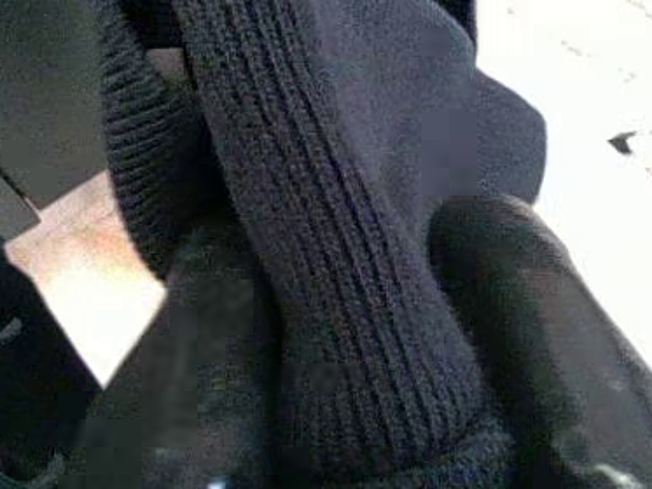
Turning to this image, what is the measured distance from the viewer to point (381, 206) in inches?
2.47

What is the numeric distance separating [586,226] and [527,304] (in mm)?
813

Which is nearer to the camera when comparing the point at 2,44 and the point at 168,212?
the point at 168,212

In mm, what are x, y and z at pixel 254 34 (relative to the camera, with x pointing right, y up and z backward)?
(-6, 19, -61)

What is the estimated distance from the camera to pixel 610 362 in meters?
0.061

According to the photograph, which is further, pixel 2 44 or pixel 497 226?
pixel 2 44

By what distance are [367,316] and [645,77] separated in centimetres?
96.6

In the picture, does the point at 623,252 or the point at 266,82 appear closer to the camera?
the point at 266,82

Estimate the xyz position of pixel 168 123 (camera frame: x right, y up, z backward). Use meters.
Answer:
(-0.017, 0.013, -0.076)

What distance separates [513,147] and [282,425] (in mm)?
88

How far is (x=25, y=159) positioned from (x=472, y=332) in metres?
0.610

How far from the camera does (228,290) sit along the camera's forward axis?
0.224 ft

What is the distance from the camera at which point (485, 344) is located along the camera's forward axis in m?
0.067

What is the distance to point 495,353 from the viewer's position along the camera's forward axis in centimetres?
6.6

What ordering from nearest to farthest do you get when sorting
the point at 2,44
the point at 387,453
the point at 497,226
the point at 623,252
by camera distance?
the point at 387,453, the point at 497,226, the point at 2,44, the point at 623,252

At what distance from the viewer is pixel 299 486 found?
62 mm

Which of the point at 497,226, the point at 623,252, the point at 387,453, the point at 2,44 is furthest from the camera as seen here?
the point at 623,252

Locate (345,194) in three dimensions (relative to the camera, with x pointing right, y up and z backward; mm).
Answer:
(2, 4, -61)

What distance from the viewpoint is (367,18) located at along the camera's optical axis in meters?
0.083

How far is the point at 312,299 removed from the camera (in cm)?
6.3

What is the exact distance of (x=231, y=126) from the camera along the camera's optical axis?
63 millimetres

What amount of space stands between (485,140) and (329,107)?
2.76 inches
